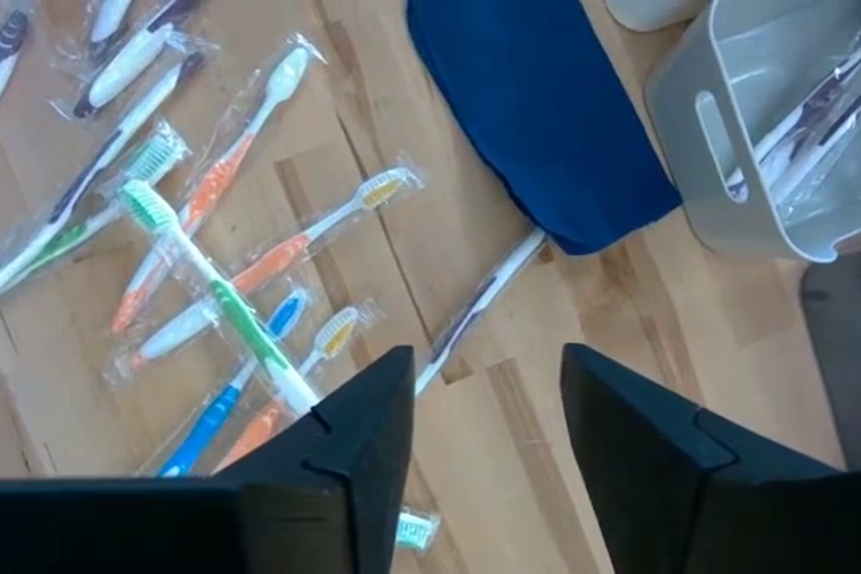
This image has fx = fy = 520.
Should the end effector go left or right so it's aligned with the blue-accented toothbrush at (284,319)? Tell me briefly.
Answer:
That's left.
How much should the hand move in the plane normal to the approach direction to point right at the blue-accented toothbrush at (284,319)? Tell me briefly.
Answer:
Shift 10.2cm to the left and 6.3cm down.
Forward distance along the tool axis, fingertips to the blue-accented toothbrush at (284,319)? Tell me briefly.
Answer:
Approx. 16.3cm.
